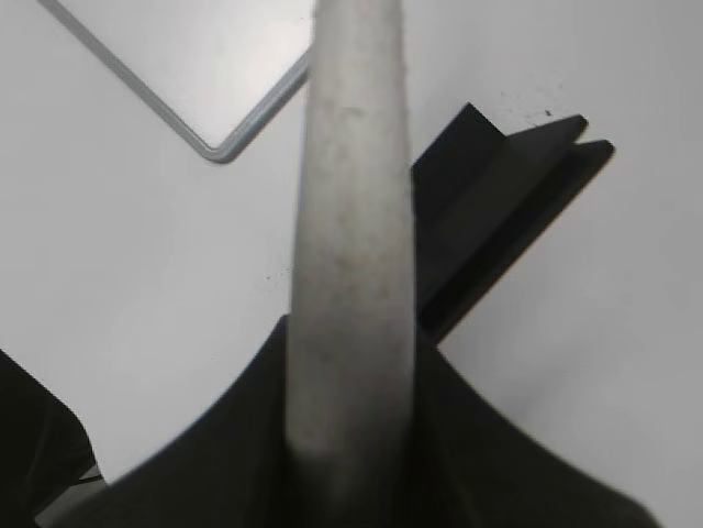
Less than 20 cm between the lens and point [88, 241]? True or false? -> False.
Less than 76 cm between the lens and point [685, 52]? True or false? -> True.
Less than 60 cm between the lens and point [458, 135]? True or false? -> True.
